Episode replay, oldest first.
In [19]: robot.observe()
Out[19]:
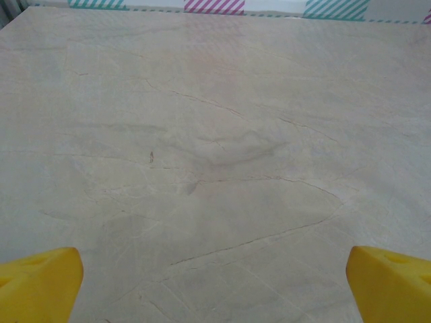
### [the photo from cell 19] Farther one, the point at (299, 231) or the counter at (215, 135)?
the counter at (215, 135)

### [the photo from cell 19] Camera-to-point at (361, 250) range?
86 mm

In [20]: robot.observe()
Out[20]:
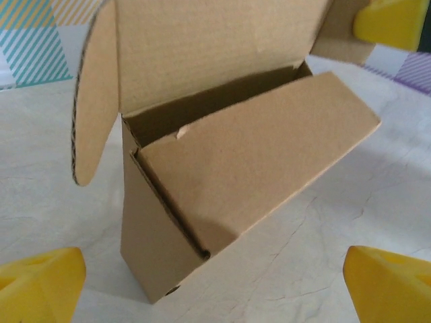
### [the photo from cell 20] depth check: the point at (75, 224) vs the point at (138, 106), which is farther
the point at (75, 224)

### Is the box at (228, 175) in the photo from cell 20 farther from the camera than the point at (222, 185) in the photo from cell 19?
no

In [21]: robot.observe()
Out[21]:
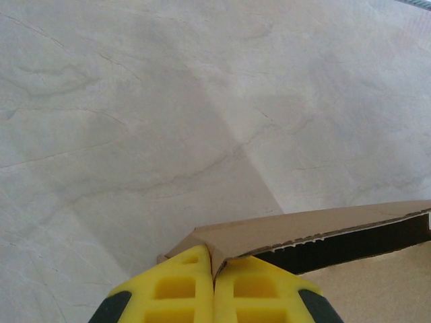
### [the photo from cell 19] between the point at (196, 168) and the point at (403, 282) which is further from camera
the point at (196, 168)

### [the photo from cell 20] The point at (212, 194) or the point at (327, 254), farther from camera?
the point at (327, 254)

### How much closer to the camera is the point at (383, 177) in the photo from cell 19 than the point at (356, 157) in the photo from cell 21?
156 mm

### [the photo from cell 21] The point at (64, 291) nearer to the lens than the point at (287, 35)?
yes

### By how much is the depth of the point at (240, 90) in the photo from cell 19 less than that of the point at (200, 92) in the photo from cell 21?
49 mm

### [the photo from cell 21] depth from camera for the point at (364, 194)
335 mm

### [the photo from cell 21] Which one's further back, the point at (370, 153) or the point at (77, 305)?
the point at (370, 153)

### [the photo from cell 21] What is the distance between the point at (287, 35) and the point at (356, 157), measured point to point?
192 mm

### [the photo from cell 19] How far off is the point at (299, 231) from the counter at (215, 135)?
97 mm

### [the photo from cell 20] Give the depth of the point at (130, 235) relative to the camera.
164 mm

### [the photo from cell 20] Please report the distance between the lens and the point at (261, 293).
222 mm

